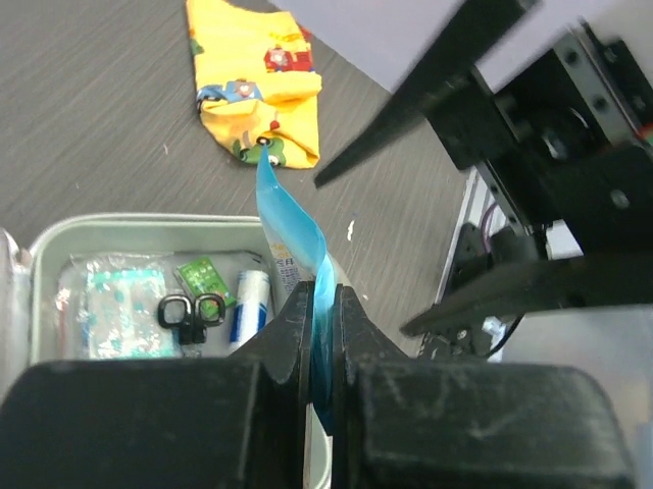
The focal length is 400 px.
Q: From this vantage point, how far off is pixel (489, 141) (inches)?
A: approximately 7.7in
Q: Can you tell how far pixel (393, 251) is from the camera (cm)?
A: approximately 55.4cm
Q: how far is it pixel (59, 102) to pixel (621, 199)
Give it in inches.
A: approximately 20.0in
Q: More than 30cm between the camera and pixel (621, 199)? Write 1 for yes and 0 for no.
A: 0
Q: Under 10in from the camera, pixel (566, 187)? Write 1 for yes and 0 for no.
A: 1
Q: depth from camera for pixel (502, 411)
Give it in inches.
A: approximately 1.3in
